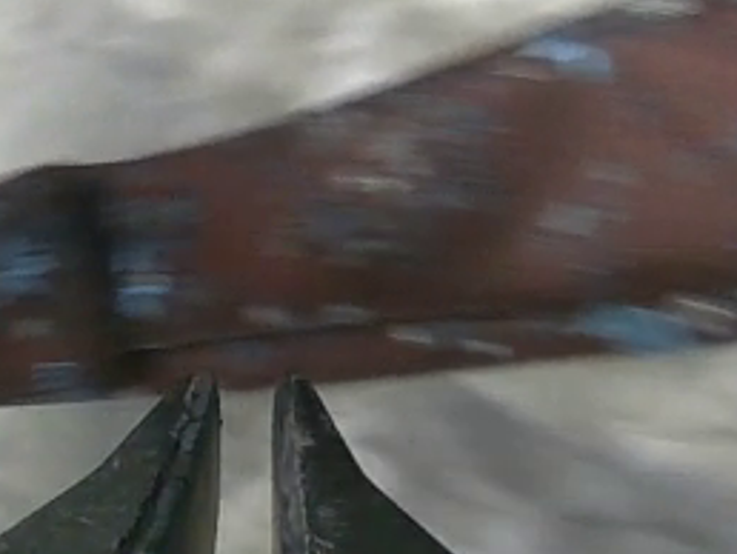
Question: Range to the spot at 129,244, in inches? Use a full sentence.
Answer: Seen from the camera, the spot at 129,244 lies at a depth of 6.8 in.

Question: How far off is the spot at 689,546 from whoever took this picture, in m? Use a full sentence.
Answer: Measured from the camera, the spot at 689,546 is 0.148 m away.

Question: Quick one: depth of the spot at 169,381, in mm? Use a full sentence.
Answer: The spot at 169,381 lies at roughly 179 mm from the camera.

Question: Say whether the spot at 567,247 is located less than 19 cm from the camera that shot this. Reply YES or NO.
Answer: YES

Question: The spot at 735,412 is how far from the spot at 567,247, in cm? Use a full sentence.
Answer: The spot at 735,412 lies at a distance from the spot at 567,247 of about 2.9 cm.

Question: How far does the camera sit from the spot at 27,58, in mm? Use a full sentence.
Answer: The z-distance from the camera to the spot at 27,58 is 208 mm.

